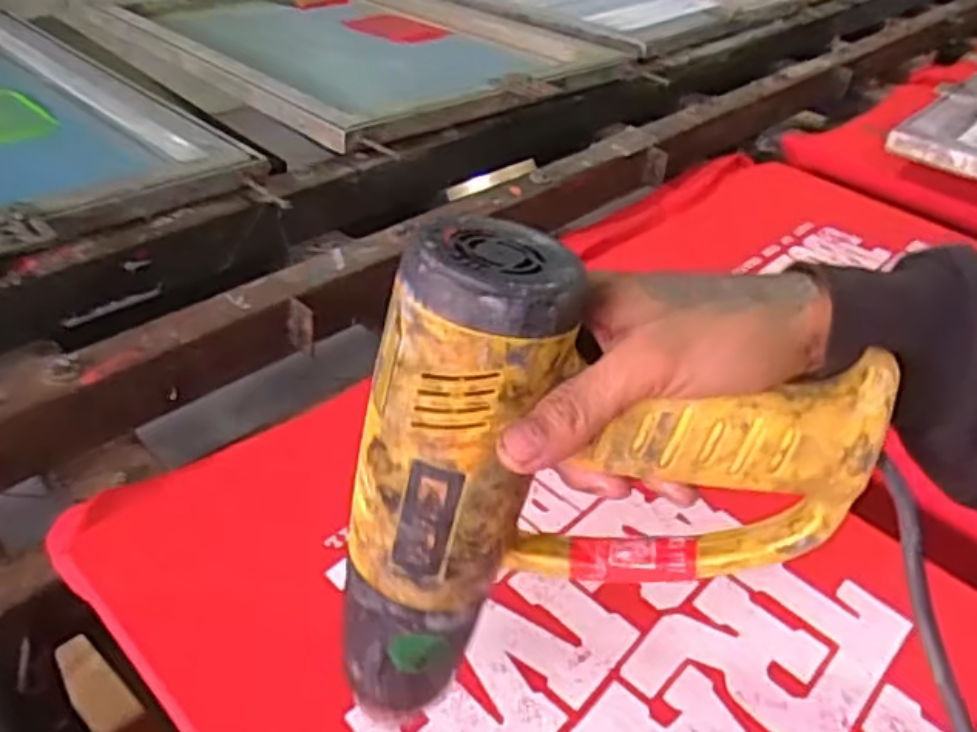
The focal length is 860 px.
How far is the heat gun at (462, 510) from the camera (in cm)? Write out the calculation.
Edge pixels: (357, 455), (880, 455)
Actual size ~ 22.3 cm
Size in the image = 880 - 357 = 523 px
Depth = focal length * actual size / size in the image = 860 * 22.3 / 523 = 36.7 cm
